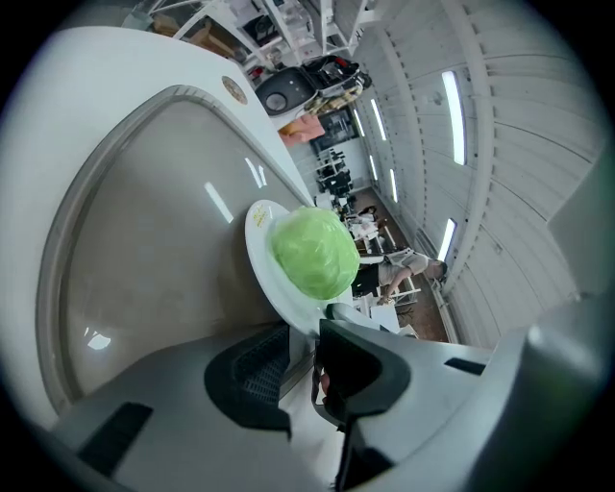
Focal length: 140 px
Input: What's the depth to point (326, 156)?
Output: about 534.4 cm
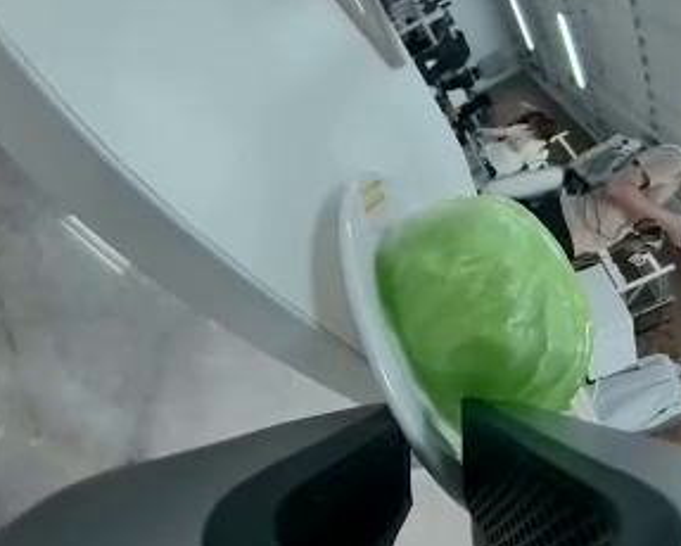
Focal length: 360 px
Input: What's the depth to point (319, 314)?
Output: about 11.0 cm
